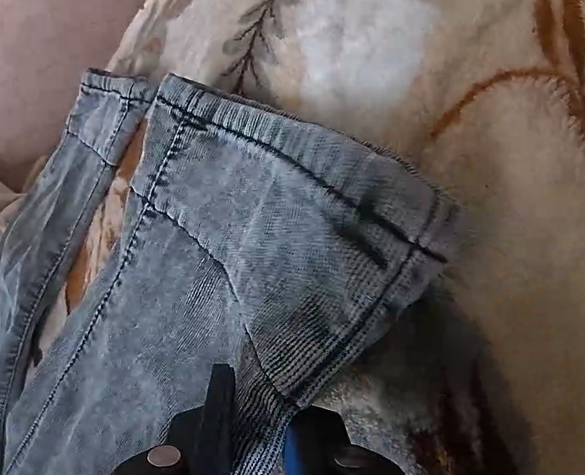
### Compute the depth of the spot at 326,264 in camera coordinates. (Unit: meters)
I'd estimate 0.11 m.

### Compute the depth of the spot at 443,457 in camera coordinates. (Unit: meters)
I'd estimate 0.08 m.

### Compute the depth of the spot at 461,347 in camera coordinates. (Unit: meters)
I'd estimate 0.09 m.

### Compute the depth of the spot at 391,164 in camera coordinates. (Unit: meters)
I'd estimate 0.10 m.

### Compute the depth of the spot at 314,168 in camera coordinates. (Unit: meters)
I'd estimate 0.12 m.

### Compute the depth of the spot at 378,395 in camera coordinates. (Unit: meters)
I'd estimate 0.10 m.

